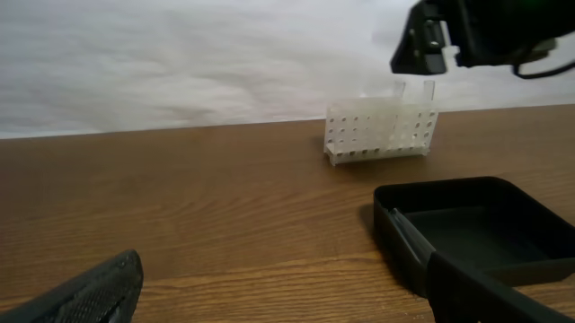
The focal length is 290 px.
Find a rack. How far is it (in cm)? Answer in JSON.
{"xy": [382, 133], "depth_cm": 46.9}
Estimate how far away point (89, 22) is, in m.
0.497
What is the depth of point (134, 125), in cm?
60.0
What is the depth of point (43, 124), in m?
0.572
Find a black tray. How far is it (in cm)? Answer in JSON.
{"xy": [467, 228], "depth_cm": 35.2}
